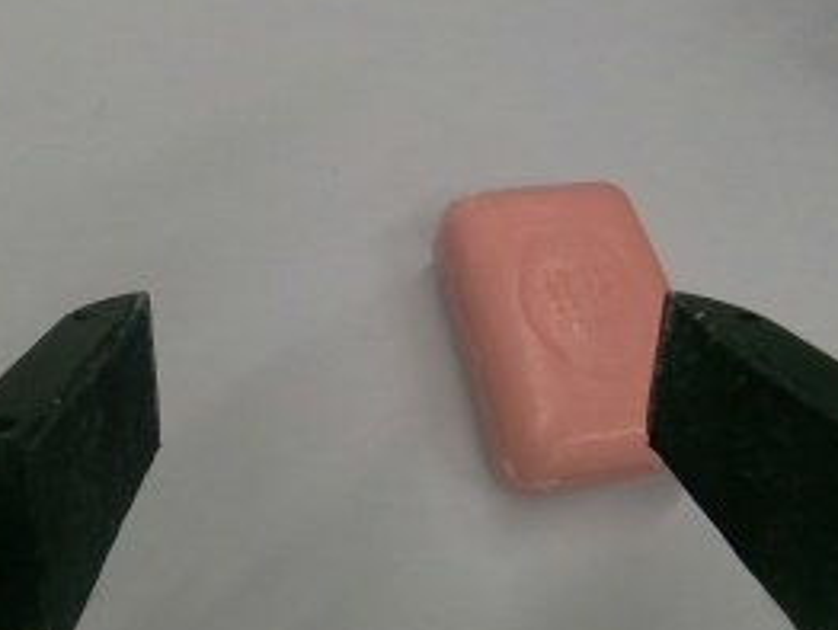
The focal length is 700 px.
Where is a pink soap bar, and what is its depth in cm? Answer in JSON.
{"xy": [542, 254], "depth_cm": 17.3}
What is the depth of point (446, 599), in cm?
15.6
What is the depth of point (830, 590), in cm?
6.8
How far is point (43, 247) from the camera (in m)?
0.20
